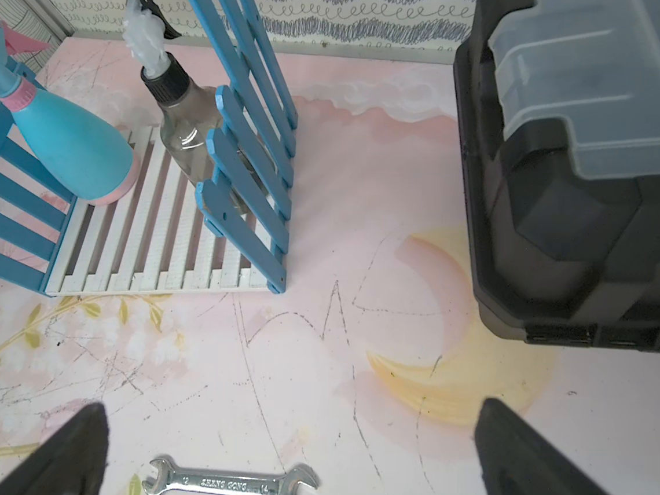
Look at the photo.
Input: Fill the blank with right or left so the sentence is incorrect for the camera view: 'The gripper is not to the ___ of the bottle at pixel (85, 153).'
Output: Right.
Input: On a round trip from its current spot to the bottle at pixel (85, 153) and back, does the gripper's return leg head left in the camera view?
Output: No.
